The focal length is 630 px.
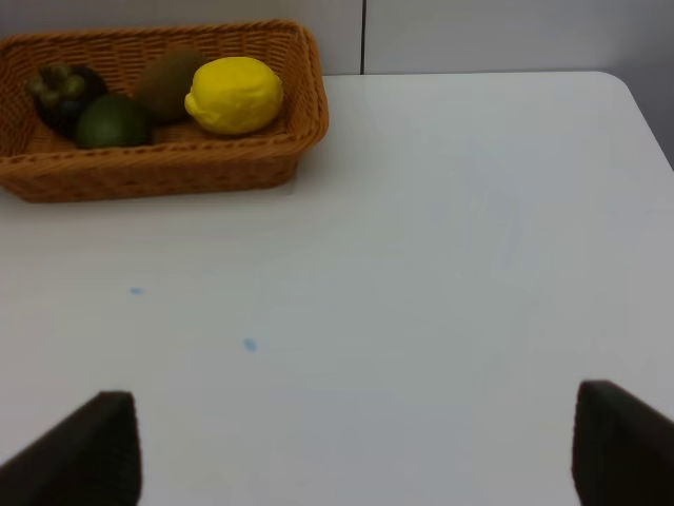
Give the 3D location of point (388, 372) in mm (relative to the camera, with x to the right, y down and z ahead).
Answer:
(36, 77, 429)

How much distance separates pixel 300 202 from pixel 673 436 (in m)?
0.461

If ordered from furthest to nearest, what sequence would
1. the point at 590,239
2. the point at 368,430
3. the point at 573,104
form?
1. the point at 573,104
2. the point at 590,239
3. the point at 368,430

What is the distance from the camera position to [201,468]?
1.261 feet

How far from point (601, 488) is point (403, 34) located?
0.583 metres

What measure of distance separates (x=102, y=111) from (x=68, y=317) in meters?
0.170

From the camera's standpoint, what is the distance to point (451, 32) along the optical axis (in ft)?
2.092

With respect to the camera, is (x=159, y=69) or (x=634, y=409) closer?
(x=634, y=409)

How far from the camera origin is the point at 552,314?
46.1 centimetres

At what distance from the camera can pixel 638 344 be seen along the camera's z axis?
0.444 meters

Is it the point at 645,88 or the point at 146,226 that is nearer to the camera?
the point at 146,226

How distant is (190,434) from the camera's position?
0.399 metres

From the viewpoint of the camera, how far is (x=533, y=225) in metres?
0.524

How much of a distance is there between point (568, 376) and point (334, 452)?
16.5 centimetres

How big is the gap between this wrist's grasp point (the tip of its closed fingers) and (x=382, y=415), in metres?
0.297

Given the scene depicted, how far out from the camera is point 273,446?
39.4 cm

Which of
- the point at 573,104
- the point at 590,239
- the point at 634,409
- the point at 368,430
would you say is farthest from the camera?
the point at 573,104

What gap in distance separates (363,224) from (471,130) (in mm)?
167

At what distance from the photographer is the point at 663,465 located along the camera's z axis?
9.6 centimetres

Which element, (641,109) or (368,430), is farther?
(641,109)

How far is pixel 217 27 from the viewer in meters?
0.597

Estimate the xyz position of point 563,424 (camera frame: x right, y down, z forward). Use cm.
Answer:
(14.4, 10.5, 40.4)

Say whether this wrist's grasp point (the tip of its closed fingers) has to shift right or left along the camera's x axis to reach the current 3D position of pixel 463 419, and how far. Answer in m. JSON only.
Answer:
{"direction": "right", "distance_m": 0.077}

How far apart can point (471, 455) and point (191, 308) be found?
22.0 cm

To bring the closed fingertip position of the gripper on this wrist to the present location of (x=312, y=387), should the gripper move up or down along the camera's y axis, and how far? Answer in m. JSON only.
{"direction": "down", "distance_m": 0.055}

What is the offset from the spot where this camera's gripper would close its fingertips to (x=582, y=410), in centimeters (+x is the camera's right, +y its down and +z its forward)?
(4.2, -0.2, 0.2)

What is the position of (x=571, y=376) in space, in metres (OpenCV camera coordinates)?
(0.157, 0.079, 0.426)
